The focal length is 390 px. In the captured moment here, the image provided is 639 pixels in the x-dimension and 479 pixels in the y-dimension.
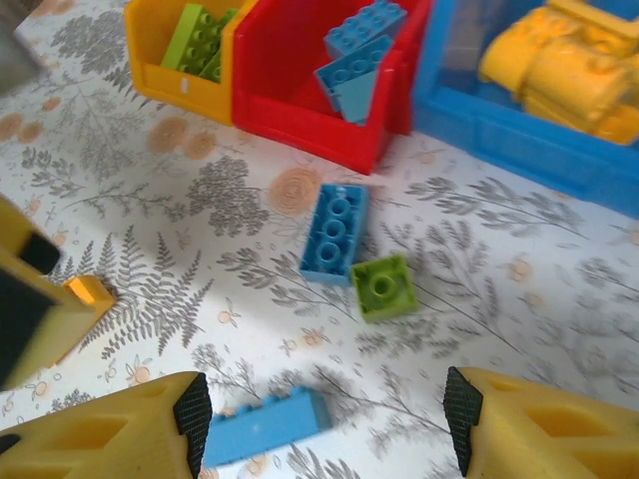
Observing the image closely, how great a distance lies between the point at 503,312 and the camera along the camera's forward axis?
0.222 m

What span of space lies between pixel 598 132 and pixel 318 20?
8.75 inches

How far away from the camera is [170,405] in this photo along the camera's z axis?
7.2cm

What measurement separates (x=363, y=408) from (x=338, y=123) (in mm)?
174

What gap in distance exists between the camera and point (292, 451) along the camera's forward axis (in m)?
0.218

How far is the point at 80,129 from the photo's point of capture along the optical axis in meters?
0.389

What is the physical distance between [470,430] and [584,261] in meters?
0.189

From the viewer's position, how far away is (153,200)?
0.324 meters

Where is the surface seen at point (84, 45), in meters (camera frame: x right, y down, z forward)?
(-0.281, -0.229, 0.455)

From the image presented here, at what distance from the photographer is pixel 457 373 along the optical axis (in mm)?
86

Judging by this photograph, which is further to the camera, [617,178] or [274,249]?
[274,249]

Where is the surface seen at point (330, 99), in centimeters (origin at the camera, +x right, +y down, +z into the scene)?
(0.7, -10.7, 29.8)

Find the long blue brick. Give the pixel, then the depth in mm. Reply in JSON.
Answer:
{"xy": [265, 428], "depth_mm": 196}

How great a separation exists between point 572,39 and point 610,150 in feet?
0.261

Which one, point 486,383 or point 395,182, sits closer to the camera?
point 486,383

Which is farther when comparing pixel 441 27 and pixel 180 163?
pixel 180 163

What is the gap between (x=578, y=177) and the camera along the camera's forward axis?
0.670 ft

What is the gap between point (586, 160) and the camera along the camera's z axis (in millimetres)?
193
